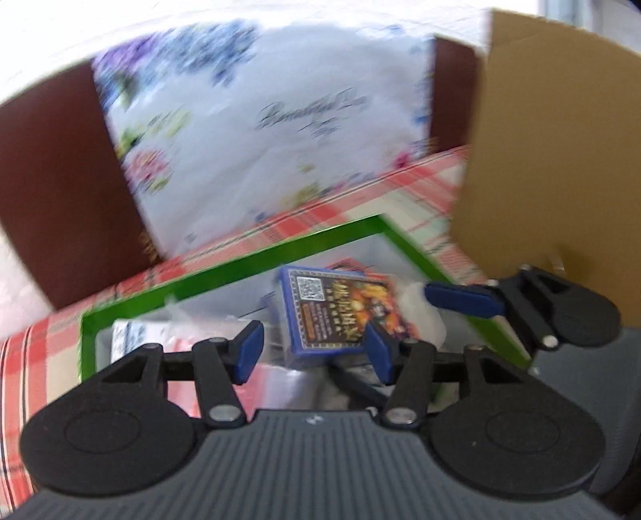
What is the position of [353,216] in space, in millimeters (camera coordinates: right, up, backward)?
(52, 55, -377)

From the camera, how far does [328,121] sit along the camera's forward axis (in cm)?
36.1

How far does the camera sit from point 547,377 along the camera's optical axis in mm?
88

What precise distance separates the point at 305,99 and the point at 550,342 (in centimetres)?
34.2

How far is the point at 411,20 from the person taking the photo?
355mm

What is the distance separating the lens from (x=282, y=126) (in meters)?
0.328

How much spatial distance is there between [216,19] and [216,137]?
5.35 inches

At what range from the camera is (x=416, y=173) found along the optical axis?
0.463 metres

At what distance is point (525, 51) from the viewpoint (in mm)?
153

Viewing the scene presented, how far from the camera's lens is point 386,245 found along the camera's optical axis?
27.3cm

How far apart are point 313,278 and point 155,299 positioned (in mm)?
127

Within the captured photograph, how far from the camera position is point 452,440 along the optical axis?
0.048 meters

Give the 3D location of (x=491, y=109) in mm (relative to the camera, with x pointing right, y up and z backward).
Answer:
(166, 141, -218)

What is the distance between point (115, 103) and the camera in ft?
0.671

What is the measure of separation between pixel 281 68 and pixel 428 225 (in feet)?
0.848

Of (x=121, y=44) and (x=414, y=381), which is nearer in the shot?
(x=414, y=381)

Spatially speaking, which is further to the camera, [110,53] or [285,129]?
[285,129]

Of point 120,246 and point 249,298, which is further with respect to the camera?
point 120,246

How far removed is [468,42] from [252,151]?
0.531 metres

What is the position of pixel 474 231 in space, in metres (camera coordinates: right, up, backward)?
(0.176, 0.031, -0.294)

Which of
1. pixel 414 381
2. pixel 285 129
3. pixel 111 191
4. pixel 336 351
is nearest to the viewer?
pixel 414 381

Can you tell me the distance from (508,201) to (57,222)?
451 mm

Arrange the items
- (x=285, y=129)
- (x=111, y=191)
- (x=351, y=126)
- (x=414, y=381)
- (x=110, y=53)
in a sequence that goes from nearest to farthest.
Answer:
(x=414, y=381) → (x=110, y=53) → (x=111, y=191) → (x=285, y=129) → (x=351, y=126)
